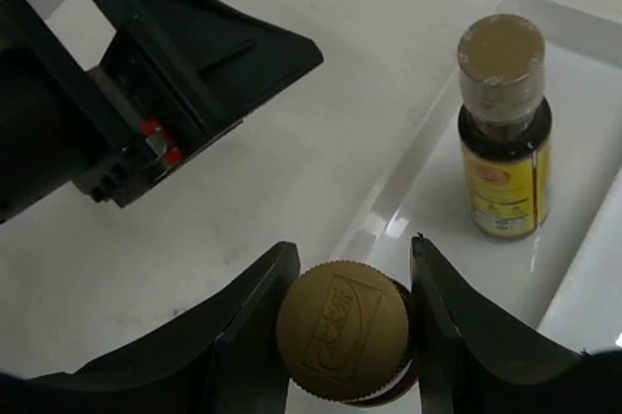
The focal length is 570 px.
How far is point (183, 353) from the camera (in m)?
0.079
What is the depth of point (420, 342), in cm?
10.0
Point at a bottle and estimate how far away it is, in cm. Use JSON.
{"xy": [505, 118], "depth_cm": 19.5}
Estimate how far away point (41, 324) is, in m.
0.362
